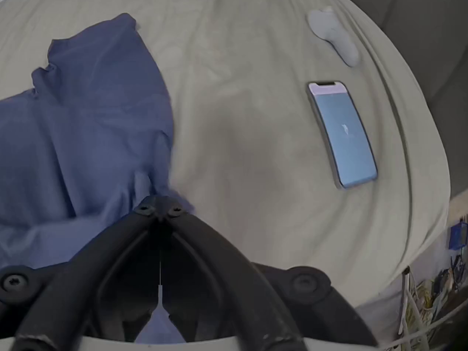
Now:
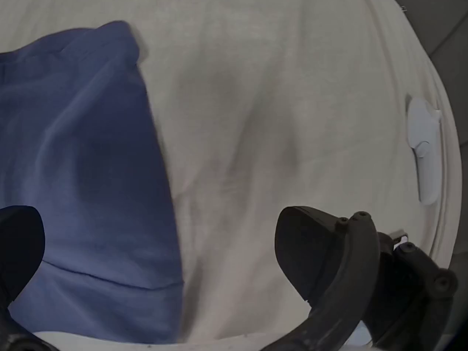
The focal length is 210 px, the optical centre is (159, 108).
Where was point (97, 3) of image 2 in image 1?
[110, 13]
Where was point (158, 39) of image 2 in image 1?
[144, 20]
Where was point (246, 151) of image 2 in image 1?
[189, 47]
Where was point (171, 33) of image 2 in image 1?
[149, 17]
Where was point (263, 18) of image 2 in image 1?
[195, 2]
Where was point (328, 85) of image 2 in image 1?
[234, 19]
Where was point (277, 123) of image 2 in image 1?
[203, 37]
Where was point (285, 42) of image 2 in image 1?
[207, 9]
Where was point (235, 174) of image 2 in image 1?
[185, 55]
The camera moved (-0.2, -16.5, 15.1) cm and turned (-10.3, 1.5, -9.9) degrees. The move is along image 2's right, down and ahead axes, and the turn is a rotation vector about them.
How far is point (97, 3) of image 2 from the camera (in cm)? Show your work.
Match in image 1: (110, 13)
Lens distortion: too large to triangulate
Depth by eye ~ 20.2 cm
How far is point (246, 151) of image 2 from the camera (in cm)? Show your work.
Match in image 1: (189, 47)
Lens distortion: too large to triangulate
Depth by eye ~ 13.4 cm
